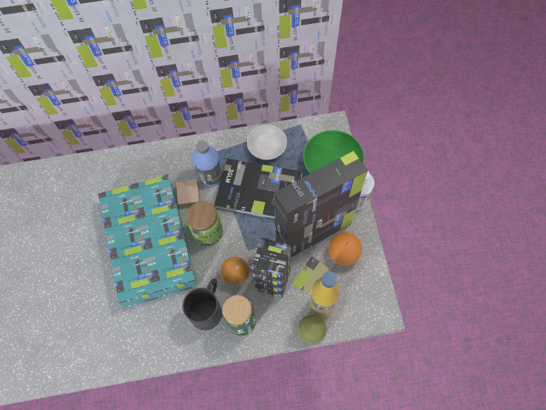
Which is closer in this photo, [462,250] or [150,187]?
[150,187]

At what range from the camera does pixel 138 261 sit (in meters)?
1.249

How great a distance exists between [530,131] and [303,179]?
6.192 feet

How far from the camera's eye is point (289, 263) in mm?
1192

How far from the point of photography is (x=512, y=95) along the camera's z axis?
2.586 m

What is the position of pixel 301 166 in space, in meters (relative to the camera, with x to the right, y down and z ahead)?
(0.077, -0.106, 1.408)

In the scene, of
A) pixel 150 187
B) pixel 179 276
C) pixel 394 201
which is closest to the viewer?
pixel 179 276

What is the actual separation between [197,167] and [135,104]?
418mm

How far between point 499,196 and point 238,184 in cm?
150.4

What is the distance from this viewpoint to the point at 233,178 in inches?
54.07

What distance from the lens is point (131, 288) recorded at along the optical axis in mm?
1222

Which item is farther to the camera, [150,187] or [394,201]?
[394,201]

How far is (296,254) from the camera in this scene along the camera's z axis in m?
1.305

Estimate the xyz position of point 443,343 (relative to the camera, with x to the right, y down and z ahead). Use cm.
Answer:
(69.5, 56.4, 210.4)

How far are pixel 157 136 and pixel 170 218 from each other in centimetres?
54.8

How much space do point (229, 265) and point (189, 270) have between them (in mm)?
97

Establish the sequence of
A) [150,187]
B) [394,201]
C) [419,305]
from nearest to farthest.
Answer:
[150,187] < [419,305] < [394,201]

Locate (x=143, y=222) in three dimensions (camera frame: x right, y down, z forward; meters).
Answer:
(-0.322, 0.043, 1.290)

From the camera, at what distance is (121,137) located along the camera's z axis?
1721 mm

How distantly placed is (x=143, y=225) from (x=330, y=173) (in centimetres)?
50.6

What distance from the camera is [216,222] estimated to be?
1.239 m

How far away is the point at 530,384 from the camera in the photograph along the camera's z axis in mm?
2034

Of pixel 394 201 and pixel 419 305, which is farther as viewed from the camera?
pixel 394 201
